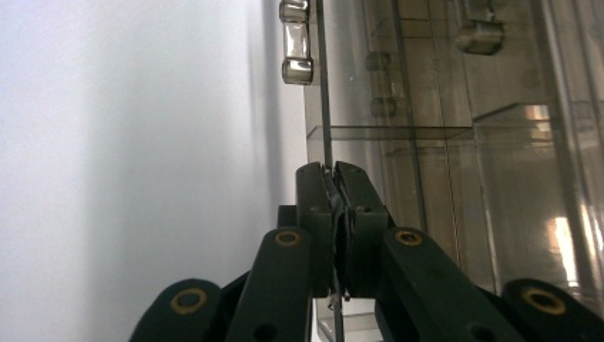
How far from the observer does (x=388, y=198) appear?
0.176 m

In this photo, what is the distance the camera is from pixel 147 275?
151 mm

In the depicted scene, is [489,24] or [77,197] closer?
[489,24]

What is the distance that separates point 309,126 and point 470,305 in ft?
0.418

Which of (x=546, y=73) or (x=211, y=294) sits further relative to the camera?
(x=546, y=73)

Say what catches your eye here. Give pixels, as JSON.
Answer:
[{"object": "thin see-through door panel", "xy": [325, 107]}]

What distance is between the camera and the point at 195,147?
16.3 centimetres

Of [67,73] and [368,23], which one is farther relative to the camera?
[368,23]

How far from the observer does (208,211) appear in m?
0.160

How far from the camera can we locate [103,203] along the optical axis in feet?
0.499

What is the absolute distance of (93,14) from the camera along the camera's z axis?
0.163 meters

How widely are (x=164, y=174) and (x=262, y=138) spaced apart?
0.177 ft

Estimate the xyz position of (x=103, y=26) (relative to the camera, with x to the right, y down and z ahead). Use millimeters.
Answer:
(-105, -77, 163)

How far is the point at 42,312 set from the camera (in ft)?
0.465

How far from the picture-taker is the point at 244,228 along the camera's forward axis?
16.2cm

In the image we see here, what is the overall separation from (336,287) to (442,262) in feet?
0.095

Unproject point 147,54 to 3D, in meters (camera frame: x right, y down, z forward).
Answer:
(-0.082, -0.062, 0.165)

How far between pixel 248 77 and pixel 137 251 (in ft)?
0.352
